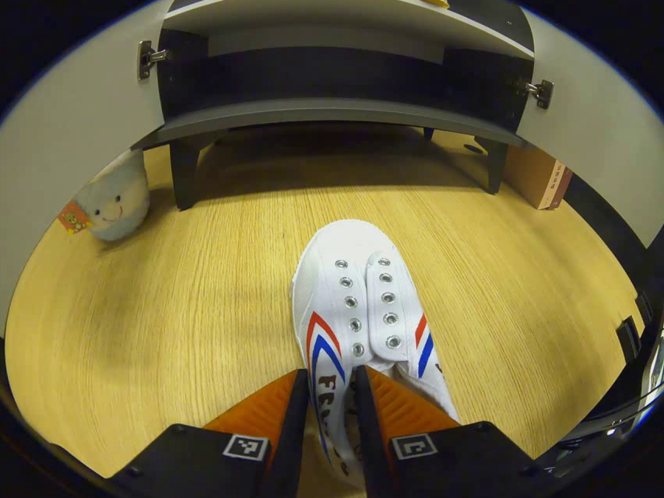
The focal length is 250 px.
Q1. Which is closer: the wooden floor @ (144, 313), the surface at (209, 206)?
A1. The wooden floor @ (144, 313)

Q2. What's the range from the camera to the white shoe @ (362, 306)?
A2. 5.9 inches

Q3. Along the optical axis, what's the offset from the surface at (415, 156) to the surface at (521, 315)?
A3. -8.6 inches

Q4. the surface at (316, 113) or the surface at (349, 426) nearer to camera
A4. The surface at (349, 426)

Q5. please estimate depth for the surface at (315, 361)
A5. 5.1 inches

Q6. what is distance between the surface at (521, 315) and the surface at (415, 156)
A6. 13.6 inches

